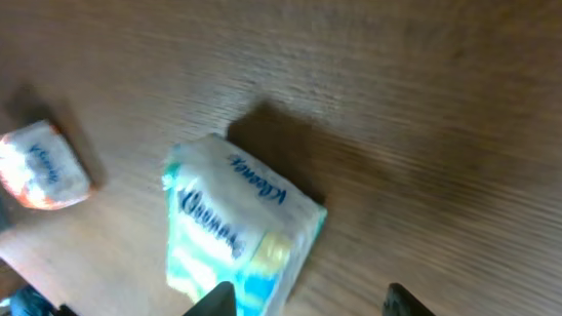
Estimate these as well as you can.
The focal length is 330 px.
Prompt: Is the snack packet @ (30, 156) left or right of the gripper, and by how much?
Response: 16.1 cm left

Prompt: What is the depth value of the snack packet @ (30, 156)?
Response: around 18.9 cm

